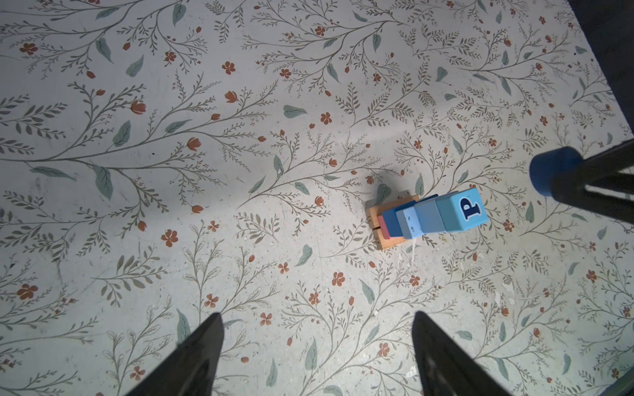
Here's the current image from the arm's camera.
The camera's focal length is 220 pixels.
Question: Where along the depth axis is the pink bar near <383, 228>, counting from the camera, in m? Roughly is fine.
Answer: 0.28

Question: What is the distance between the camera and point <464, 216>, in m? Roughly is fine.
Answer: 0.18

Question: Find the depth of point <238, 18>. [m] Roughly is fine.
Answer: 0.31

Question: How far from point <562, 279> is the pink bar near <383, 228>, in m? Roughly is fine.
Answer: 0.31

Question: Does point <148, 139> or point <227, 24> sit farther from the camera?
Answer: point <227, 24>

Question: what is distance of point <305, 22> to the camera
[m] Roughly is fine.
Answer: 0.33

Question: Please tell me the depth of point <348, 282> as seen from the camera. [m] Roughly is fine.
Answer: 0.28

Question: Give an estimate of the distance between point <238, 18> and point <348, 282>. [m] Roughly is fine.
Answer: 0.37

